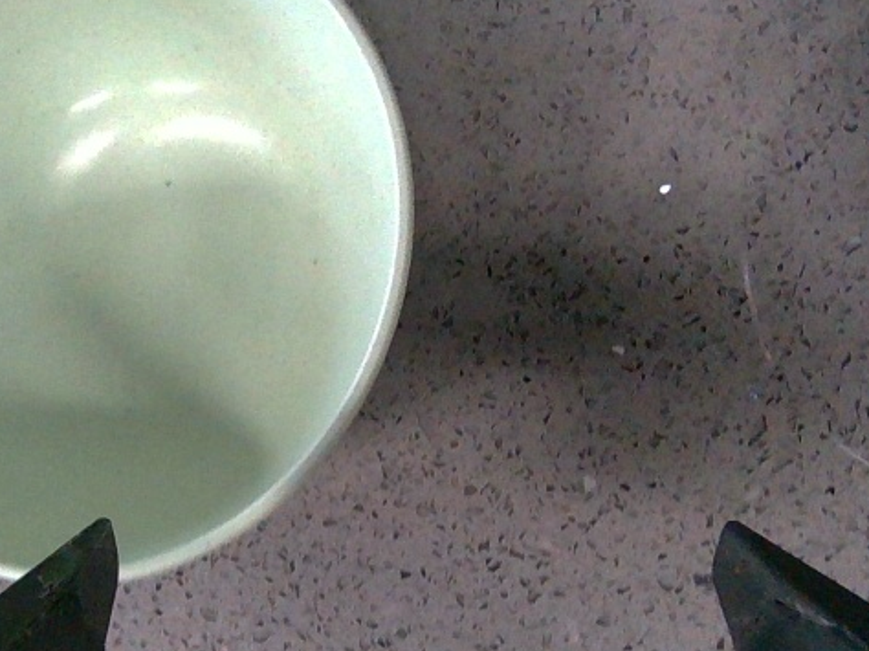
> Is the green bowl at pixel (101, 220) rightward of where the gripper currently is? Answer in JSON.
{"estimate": false}
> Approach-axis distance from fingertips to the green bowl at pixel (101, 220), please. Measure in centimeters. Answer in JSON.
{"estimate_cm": 11.6}
